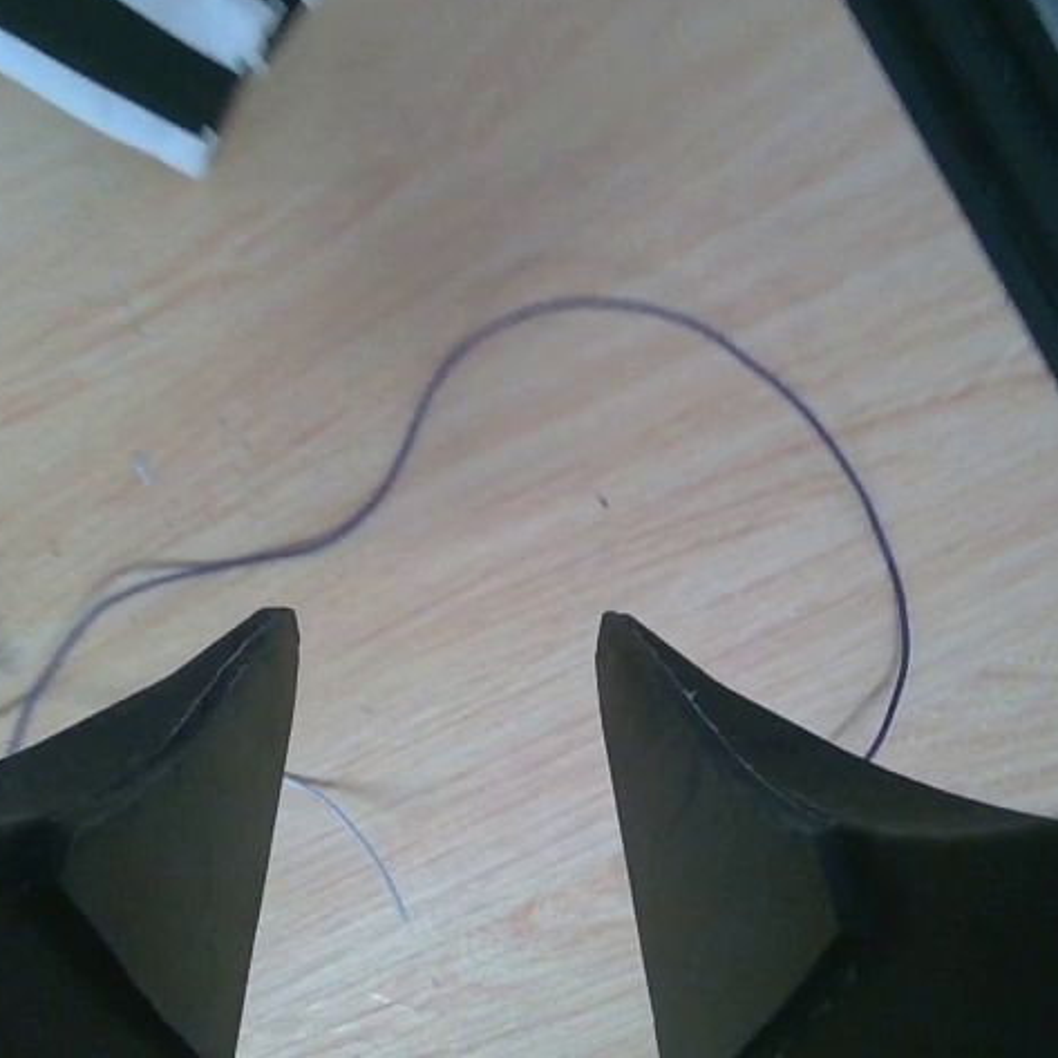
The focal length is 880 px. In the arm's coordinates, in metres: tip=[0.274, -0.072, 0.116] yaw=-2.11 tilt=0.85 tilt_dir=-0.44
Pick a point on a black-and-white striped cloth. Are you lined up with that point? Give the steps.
Black-and-white striped cloth: pixel (146, 63)
Spot straight below the gripper: (496, 579)
Error right in the picture ≈ -0.085 m
Error up in the picture ≈ 0.132 m
Picture right, in the arm's axes = (cos(yaw), sin(yaw)) = (cos(-2.11), sin(-2.11)) = (-0.513, -0.858)
Picture up, in the arm's axes = (-sin(yaw), cos(yaw)) = (0.858, -0.513)
Move = error right * picture right + error up * picture up = -0.085 * (-0.513, -0.858) + 0.132 * (0.858, -0.513) = (0.157, 0.005) m
New position = tip + move = (0.274, -0.072) + (0.157, 0.005) = (0.431, -0.067) m
Distance to move = sqrt(0.157^2 + 0.005^2) = 0.157 m
Lined up (within 0.02 m)? 0.157 >= 0.02, so no
